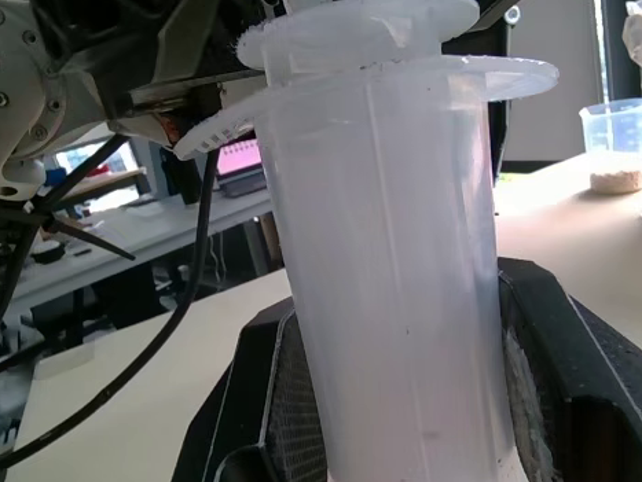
Which is closer: pixel [24, 30], the syringe barrel near [400, 324]?
A) the syringe barrel near [400, 324]
B) pixel [24, 30]
A
Guess how far pixel [362, 72] is from the lens.
A) 0.067 metres
B) 0.094 metres
A
Tell me the distance from the viewpoint to pixel [421, 365].
A) 0.076 metres
B) 0.049 metres
A
For this image, determine the depth of pixel [395, 52].
A) 0.071 metres
B) 0.145 metres
C) 0.297 metres
D) 0.608 metres
A
What's the distance to pixel [499, 422] from the camera position?
A) 0.080 metres
B) 0.140 metres
C) 0.046 metres
A
What's the depth to pixel [396, 73]?
A) 0.037 metres
B) 0.067 metres
B
In the actual world, the syringe barrel near [400, 324] is how far from pixel [24, 30]?
A) 0.017 metres
B) 0.176 metres
C) 0.081 metres
D) 0.037 metres
B
Estimate depth: pixel [337, 181].
A) 0.071 metres
B) 0.035 metres
A
